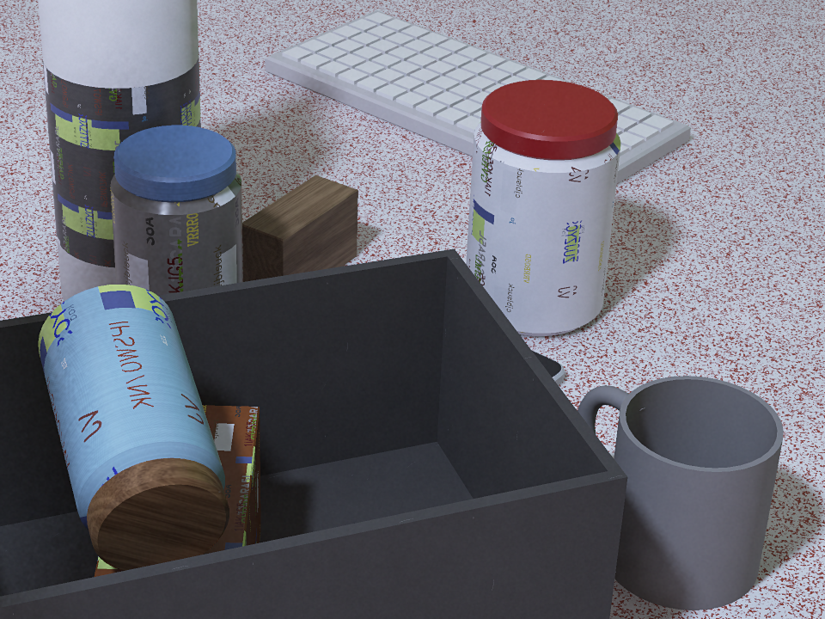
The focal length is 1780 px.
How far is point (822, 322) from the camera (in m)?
1.09
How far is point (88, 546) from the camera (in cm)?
88.5
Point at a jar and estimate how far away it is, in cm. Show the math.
Location: (176, 211)
Opposite edges: (111, 213), (241, 205)
Apparent span = sqrt((241 - 111)**2 + (213 - 205)**2) = 130 px
True span ~ 7.0 cm
Depth = focal length * true span / apparent span = 1780 * 7.0 / 130 = 95.8 cm
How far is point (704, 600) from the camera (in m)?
0.86
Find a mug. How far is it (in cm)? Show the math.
Location: (689, 509)
Opposite edges: (674, 377), (705, 609)
Apparent span = sqrt((705 - 674)**2 + (609 - 377)**2) = 234 px
True span ~ 11.4 cm
Depth = focal length * true span / apparent span = 1780 * 11.4 / 234 = 86.7 cm
